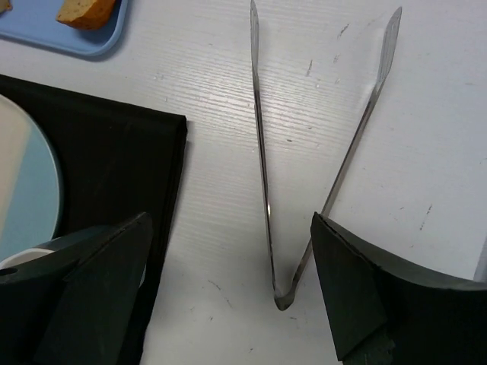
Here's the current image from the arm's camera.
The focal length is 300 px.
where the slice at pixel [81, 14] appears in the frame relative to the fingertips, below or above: above
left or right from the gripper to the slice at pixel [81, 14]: left
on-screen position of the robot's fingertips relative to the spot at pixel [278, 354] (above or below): above
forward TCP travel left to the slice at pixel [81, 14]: 19.5 cm
